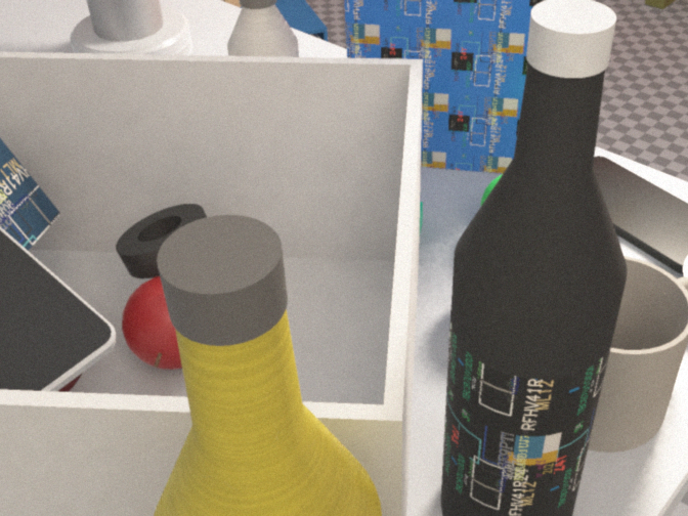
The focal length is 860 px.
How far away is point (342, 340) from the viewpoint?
60.1 centimetres

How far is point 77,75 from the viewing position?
1.923 ft

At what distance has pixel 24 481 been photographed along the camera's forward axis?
0.383 meters

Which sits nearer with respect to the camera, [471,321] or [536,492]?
[471,321]

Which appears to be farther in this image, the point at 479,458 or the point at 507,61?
the point at 507,61

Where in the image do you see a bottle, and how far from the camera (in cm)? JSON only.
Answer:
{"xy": [535, 290], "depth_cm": 34.7}

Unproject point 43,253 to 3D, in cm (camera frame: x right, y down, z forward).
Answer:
(-23.6, -0.4, 68.9)

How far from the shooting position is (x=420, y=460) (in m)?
0.524

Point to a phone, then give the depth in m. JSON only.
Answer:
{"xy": [656, 216], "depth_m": 0.685}

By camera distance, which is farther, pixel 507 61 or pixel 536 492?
pixel 507 61

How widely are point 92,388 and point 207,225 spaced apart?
394 mm

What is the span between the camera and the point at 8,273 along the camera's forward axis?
1.489 ft

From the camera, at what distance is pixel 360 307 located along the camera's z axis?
2.054ft

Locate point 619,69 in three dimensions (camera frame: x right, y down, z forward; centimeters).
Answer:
(80.3, -55.0, 247.3)

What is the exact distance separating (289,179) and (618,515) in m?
0.315

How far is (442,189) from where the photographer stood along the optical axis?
73.9 centimetres

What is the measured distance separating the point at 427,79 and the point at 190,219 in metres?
0.243

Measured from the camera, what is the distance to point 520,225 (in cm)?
34.3

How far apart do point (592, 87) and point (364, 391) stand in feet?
1.003
